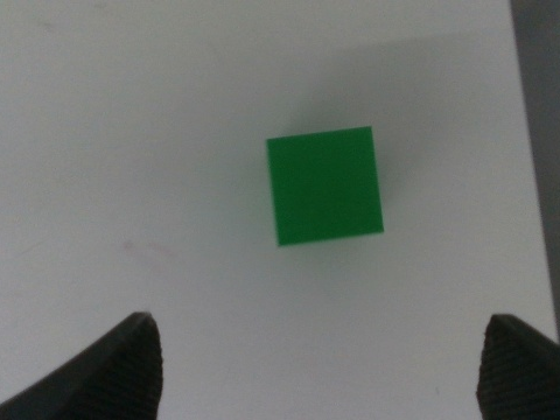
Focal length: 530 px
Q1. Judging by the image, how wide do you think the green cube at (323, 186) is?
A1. about 0.049 m

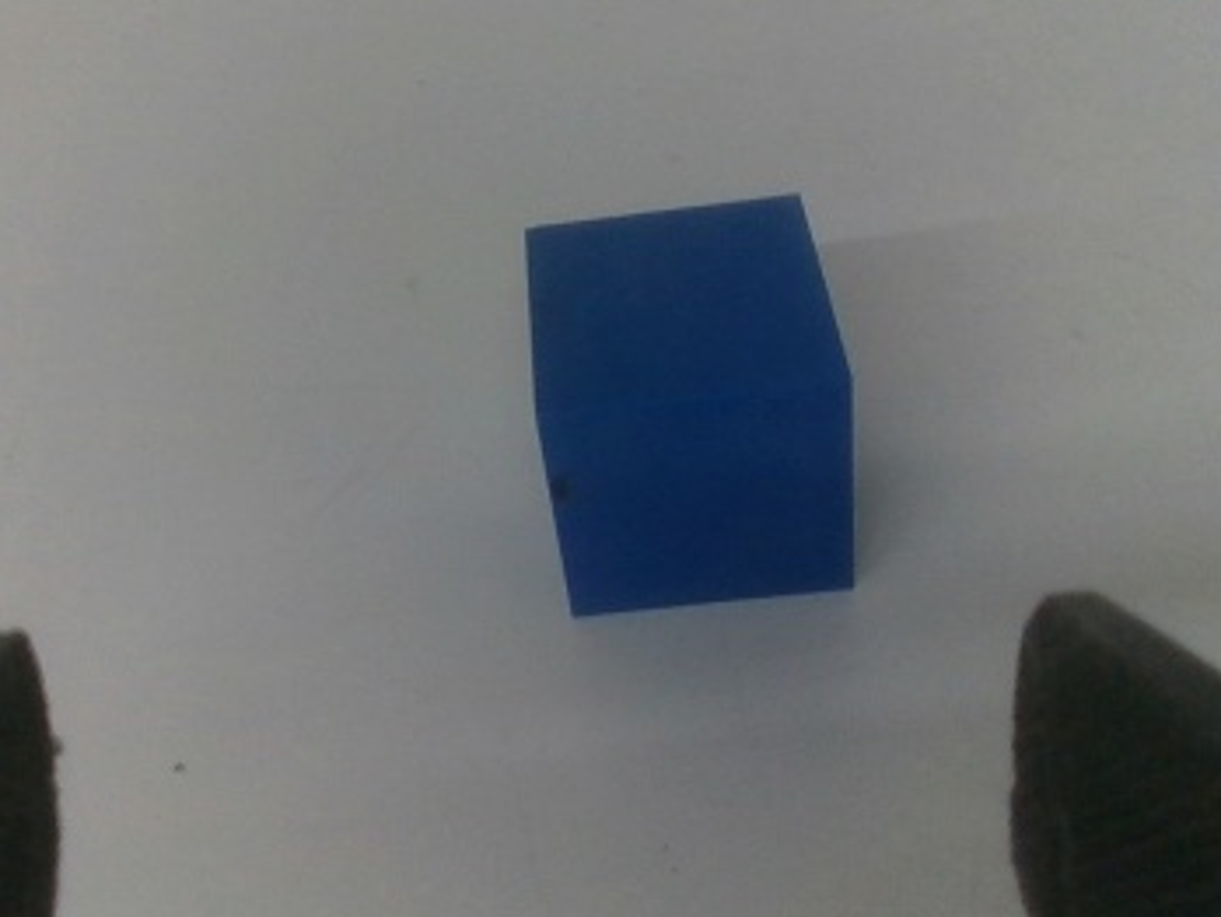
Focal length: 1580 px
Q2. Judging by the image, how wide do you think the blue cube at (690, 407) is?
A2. about 0.045 m

